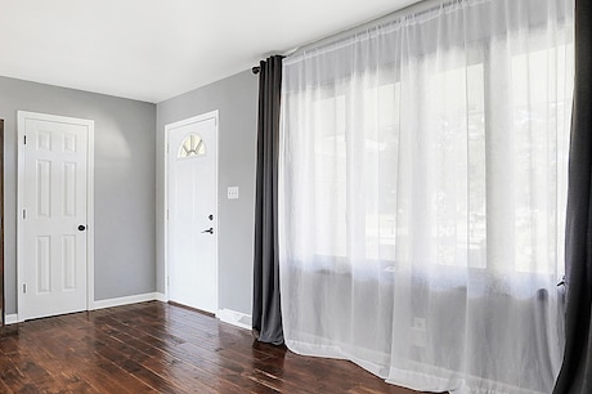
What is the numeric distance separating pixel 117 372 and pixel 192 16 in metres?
2.66

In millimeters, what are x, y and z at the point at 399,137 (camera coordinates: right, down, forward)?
(720, -414, 3003)

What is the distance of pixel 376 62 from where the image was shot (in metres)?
3.23

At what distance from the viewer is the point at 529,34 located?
251 cm

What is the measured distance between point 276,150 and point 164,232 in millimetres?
2337

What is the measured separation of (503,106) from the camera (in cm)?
257

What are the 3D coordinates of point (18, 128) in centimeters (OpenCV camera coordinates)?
(-293, -72, 453)

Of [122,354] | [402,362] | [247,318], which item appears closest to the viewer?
[402,362]

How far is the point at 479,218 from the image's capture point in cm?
265

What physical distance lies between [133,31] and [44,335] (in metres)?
2.89

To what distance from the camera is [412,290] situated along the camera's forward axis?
2.91 metres

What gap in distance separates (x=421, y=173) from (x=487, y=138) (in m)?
0.46

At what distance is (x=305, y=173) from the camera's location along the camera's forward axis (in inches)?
145

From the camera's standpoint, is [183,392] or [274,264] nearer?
[183,392]

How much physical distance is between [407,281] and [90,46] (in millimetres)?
3243

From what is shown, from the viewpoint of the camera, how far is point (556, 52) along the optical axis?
2.41 meters

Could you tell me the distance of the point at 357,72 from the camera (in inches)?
132

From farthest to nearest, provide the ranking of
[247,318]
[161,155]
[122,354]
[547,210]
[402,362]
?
[161,155], [247,318], [122,354], [402,362], [547,210]

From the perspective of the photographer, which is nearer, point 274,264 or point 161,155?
point 274,264

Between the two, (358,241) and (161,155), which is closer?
(358,241)

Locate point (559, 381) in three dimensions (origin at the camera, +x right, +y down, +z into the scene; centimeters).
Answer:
(141, 99, 228)

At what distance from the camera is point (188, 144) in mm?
5151

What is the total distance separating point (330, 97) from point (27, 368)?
10.2 feet
